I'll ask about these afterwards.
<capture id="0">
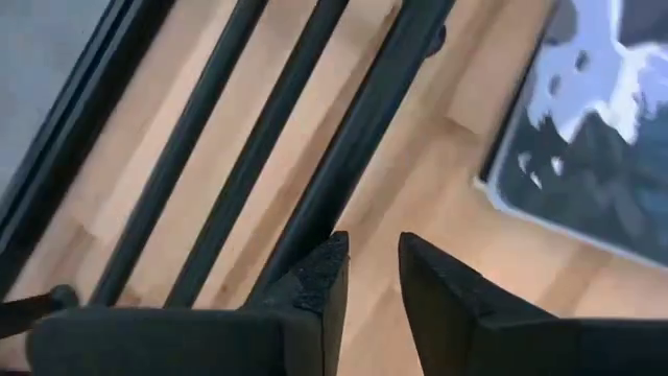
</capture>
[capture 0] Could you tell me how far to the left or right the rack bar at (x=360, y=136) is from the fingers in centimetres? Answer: left: 0.3
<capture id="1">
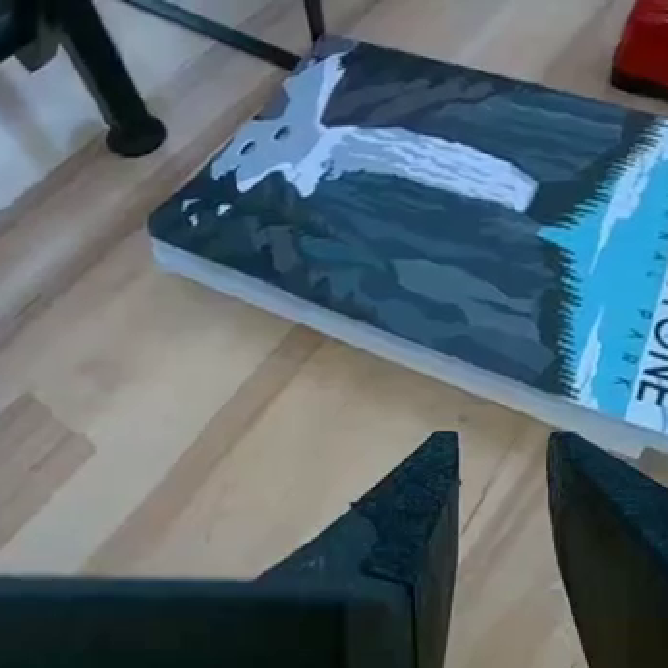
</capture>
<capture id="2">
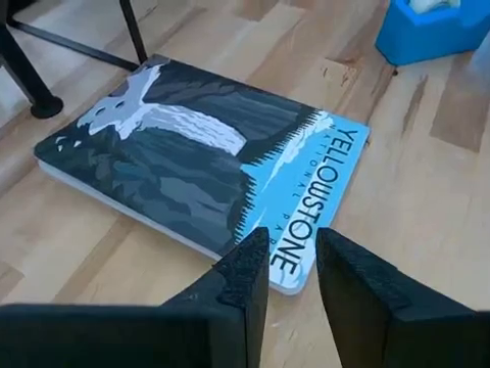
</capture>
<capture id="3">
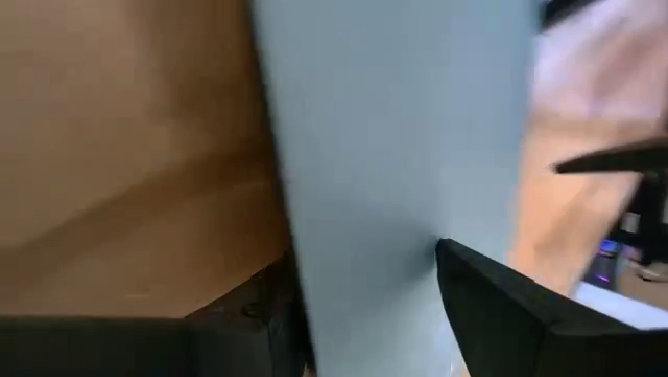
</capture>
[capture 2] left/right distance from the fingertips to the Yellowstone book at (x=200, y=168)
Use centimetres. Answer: left: 5.0
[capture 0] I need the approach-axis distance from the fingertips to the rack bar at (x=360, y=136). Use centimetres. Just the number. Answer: 0.7
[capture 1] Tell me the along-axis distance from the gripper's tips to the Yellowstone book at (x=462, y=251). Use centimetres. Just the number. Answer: 14.0
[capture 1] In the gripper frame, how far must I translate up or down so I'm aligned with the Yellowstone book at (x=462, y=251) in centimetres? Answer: up: 1.0
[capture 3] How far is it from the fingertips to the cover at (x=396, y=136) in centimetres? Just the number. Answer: 3.9
